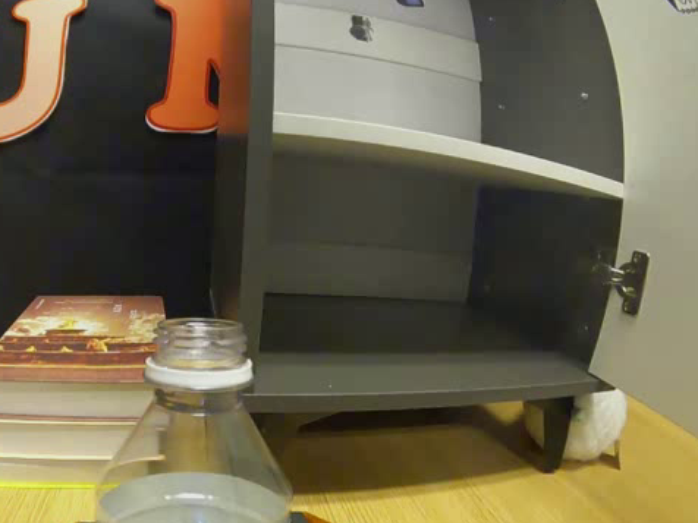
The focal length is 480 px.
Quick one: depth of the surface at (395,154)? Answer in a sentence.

As far as I can tell, the surface at (395,154) is 14.7 inches from the camera.

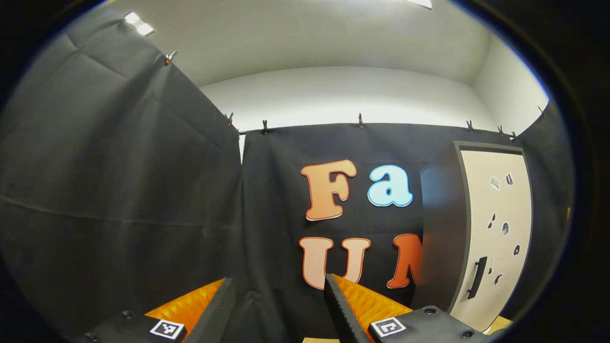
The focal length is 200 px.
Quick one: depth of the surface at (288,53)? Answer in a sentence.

As far as I can tell, the surface at (288,53) is 76.8 inches from the camera.

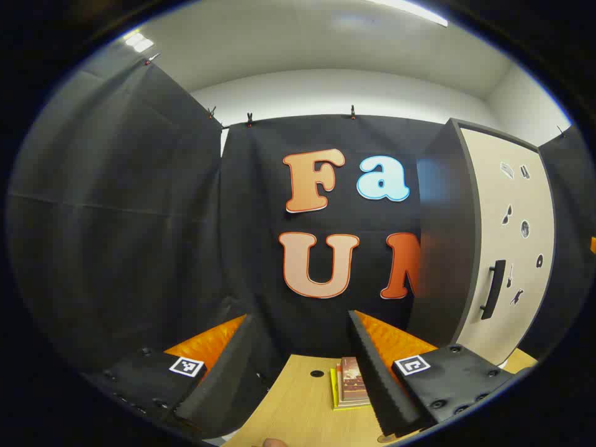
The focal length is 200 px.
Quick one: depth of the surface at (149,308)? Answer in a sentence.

As far as I can tell, the surface at (149,308) is 15.7 inches from the camera.

